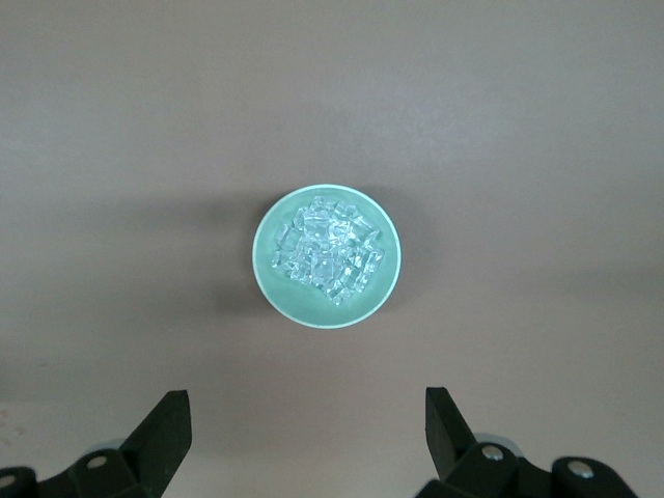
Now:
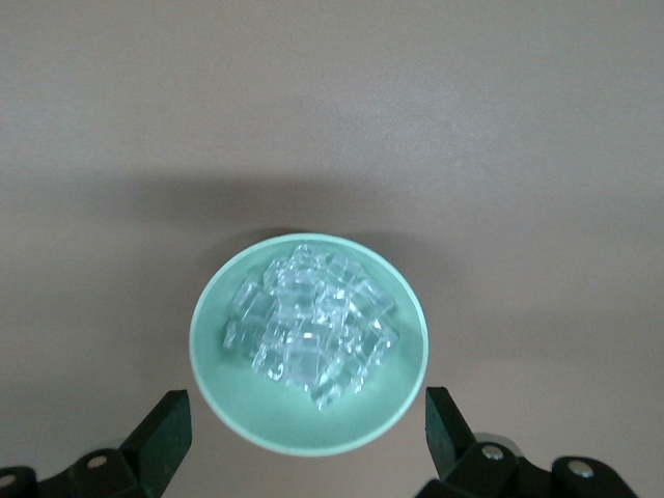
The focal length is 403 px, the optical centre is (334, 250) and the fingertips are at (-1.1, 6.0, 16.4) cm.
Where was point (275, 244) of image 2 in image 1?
[301, 194]
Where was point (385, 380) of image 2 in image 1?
[376, 282]
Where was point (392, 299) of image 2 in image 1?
[378, 227]
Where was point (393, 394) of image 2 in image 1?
[381, 290]
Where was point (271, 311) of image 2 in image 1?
[300, 240]
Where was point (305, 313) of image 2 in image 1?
[322, 239]
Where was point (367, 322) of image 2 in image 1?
[363, 243]
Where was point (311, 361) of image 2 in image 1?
[328, 271]
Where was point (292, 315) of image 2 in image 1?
[314, 241]
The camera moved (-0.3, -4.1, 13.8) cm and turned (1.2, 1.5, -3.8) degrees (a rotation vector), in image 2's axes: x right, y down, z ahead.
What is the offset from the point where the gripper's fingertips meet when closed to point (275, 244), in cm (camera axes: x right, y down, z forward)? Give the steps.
In image 1: (301, 194)
Lens distortion: small
With the camera's turn undone = (301, 194) rotated by (-1.2, -1.5, 3.8) degrees = (294, 200)
Disparity in y = 200 - 244 = -44 px
Pixels from centre = 200 - 250 = -50 px
Depth = (focal length × move down - pixels from centre × move ahead) / disparity = (403 × (-4.1) - (-50) × 13.8) / (-44) = (-1652.3 - (-690)) / (-44) = -962.3 / (-44) = 21.9 cm
Right of the camera = (x - centre x) × depth / focal length = (275 - 334) × 21.9 / 403 = -3.2 cm
Down from the camera = (y - centre y) × depth / focal length = (244 - 250) × 21.9 / 403 = -0.3 cm
Offset = (right, down, depth) - fingertips = (-3.2, -0.3, 21.9) - (-1.1, 6.0, 16.4) = (-2.1, -6.3, 5.5) cm
Between the fingers? no
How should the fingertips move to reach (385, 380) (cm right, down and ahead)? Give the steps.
In image 1: (376, 282)
Lens distortion: small
With the camera's turn undone = (376, 282) rotated by (-1.2, -1.5, 3.8) degrees = (363, 293)
Disparity in y = 293 - 380 = -87 px
Pixels from centre = 293 - 250 = 43 px
Depth = (focal length × move down - pixels from centre × move ahead) / disparity = (403 × (-4.1) - 43 × 13.8) / (-87) = (-1652.3 - 593.4) / (-87) = -2245.7 / (-87) = 25.8 cm
Right of the camera = (x - centre x) × depth / focal length = (385 - 334) × 25.8 / 403 = 3.3 cm
Down from the camera = (y - centre y) × depth / focal length = (380 - 250) × 25.8 / 403 = 8.3 cm
Offset = (right, down, depth) - fingertips = (3.3, 8.3, 25.8) - (-1.1, 6.0, 16.4) = (4.4, 2.3, 9.4) cm
Between the fingers? no
